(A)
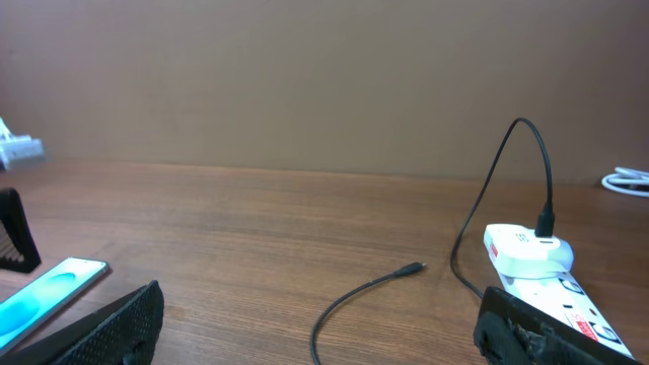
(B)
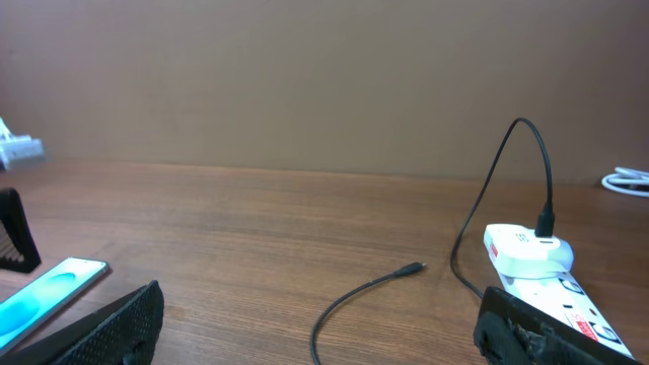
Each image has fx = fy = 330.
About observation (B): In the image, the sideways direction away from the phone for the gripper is right.
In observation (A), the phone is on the left.
